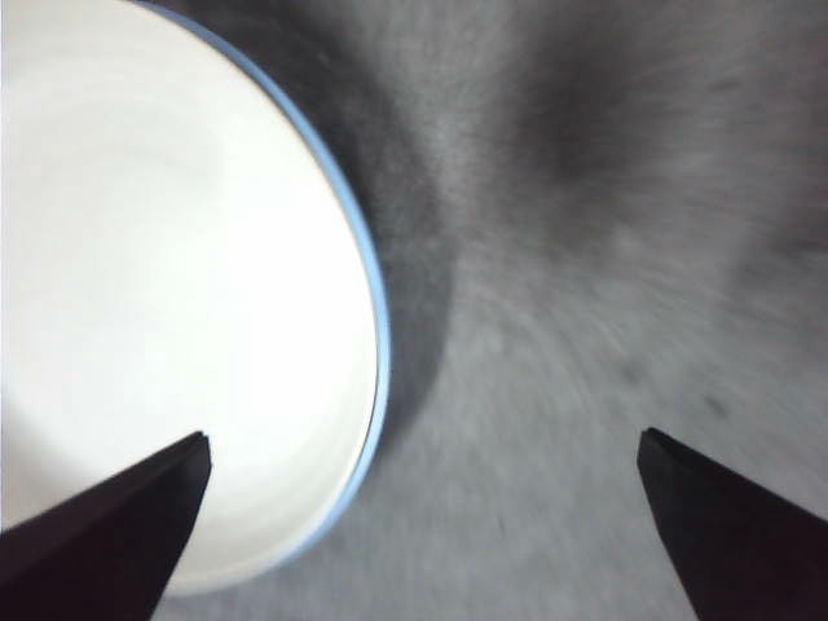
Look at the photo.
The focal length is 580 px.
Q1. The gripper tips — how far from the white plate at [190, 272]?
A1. 12.0 centimetres in a straight line.

